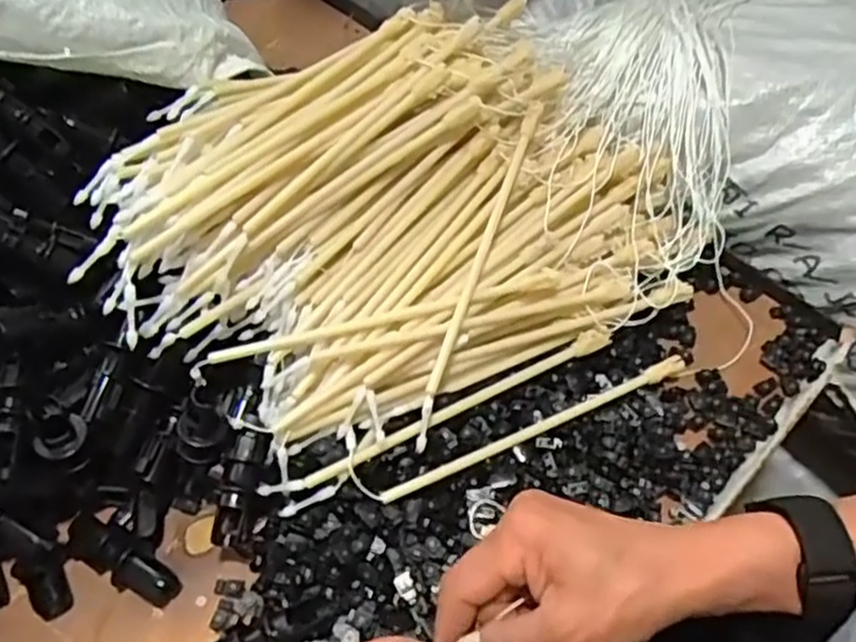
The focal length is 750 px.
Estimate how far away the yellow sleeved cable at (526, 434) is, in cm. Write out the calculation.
Endpoints: (376, 498), (682, 362)
True size ≈ 19.4 cm
Apparent size = √((682 - 376)² + (498 - 362)²) = 335 px
Distance = focal length · true size / apparent size = 750 · 19.4 / 335 = 43.4 cm
